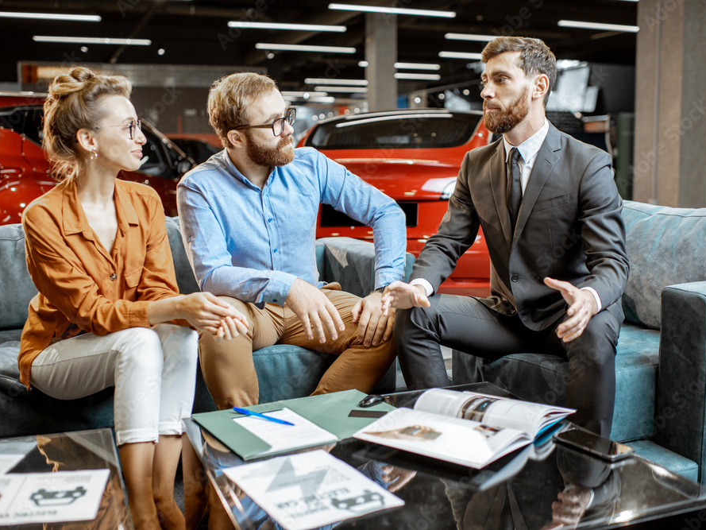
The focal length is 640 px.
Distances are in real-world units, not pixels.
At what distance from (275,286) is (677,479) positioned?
3.66 feet

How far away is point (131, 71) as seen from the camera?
11.6 m

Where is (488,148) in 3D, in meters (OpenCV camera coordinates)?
(0.44, -0.38, 2.10)

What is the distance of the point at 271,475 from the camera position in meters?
1.07

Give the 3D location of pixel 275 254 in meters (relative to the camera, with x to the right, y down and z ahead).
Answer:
(-0.25, -0.03, 2.03)

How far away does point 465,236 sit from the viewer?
211 cm

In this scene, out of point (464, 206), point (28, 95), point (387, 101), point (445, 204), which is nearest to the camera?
point (464, 206)

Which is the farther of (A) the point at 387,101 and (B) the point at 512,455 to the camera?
(A) the point at 387,101

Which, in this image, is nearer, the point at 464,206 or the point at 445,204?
the point at 464,206

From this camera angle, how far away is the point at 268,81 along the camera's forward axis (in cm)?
201

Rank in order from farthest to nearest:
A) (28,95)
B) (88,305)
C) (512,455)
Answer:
(28,95) → (88,305) → (512,455)

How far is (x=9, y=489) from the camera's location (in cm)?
107

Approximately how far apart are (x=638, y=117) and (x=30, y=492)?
7.46 meters

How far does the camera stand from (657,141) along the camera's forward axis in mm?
7088

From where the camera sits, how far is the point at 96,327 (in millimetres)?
1626

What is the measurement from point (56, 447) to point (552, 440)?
971mm

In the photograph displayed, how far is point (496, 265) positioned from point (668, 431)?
67 cm

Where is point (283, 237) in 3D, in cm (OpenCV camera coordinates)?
(-23, -9, 206)

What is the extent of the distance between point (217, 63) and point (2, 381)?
11.8 meters

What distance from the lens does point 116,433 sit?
146cm

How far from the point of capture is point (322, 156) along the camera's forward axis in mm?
2184

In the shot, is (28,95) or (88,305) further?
(28,95)

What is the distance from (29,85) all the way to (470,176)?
1130 centimetres
